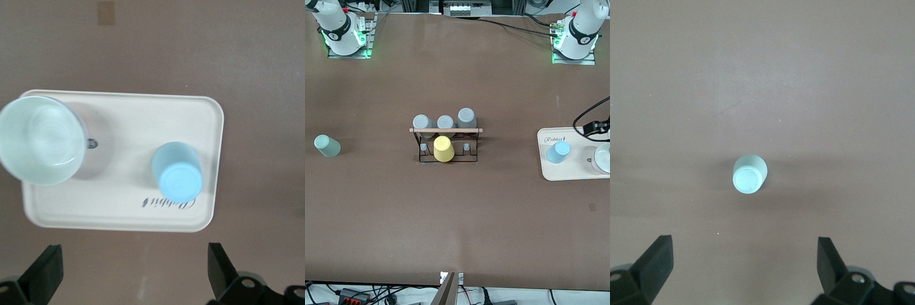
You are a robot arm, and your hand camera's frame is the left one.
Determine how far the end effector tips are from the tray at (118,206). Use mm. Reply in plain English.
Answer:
Something like 246 mm.
